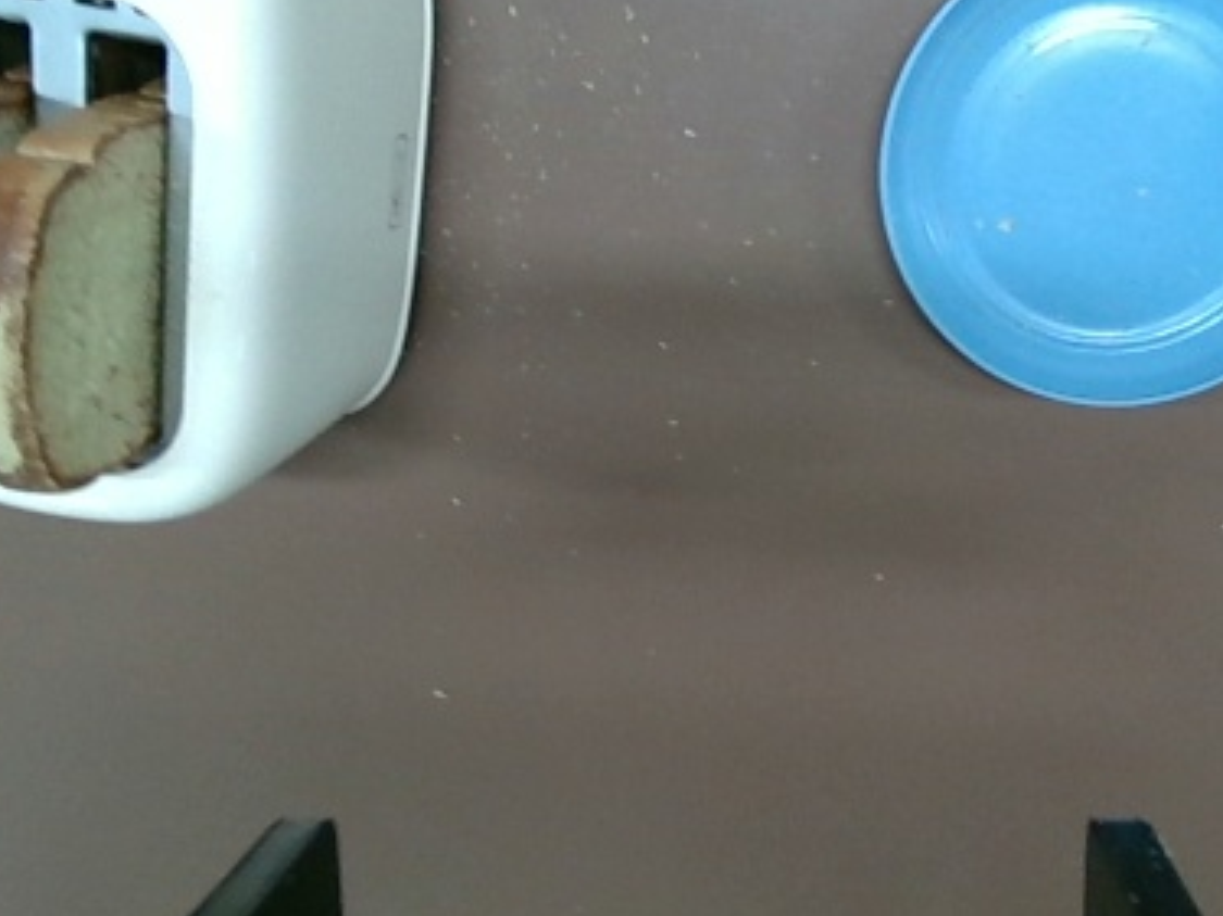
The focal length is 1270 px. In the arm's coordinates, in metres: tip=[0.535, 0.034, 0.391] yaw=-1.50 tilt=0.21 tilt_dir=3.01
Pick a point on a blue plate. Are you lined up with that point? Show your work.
Blue plate: at (1130, 158)
Going straight down, the gripper lands at: (812, 246)
Error right in the image ≈ 0.132 m
Error up in the image ≈ 0.038 m
Image right, in the arm's axes = (cos(yaw), sin(yaw)) = (cos(-1.50), sin(-1.50)) = (0.071, -0.997)
Image up, in the arm's axes = (-sin(yaw), cos(yaw)) = (0.997, 0.071)
Move = error right × image right + error up × image up = 0.132 × (0.071, -0.997) + 0.038 × (0.997, 0.071) = (0.047, -0.129) m
Target = tip + move = (0.535, 0.034) + (0.047, -0.129) = (0.582, -0.095) m
Length of the move = √(0.047² + (-0.129)²) = 0.137 m
Lined up (within 0.02 m)? 0.137 ≥ 0.02, so no
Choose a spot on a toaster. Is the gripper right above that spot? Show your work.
Toaster: at (317, 158)
Going straight down, the gripper lands at: (812, 246)
Error right in the image ≈ -0.159 m
Error up in the image ≈ 0.056 m
Image right, in the arm's axes = (cos(yaw), sin(yaw)) = (cos(-1.50), sin(-1.50)) = (0.071, -0.997)
Image up, in the arm's axes = (-sin(yaw), cos(yaw)) = (0.997, 0.071)
Move = error right × image right + error up × image up = -0.159 × (0.071, -0.997) + 0.056 × (0.997, 0.071) = (0.045, 0.162) m
Target = tip + move = (0.535, 0.034) + (0.045, 0.162) = (0.580, 0.196) m
Length of the move = √(0.045² + 0.162²) = 0.168 m
Lined up (within 0.02 m)? 0.168 ≥ 0.02, so no
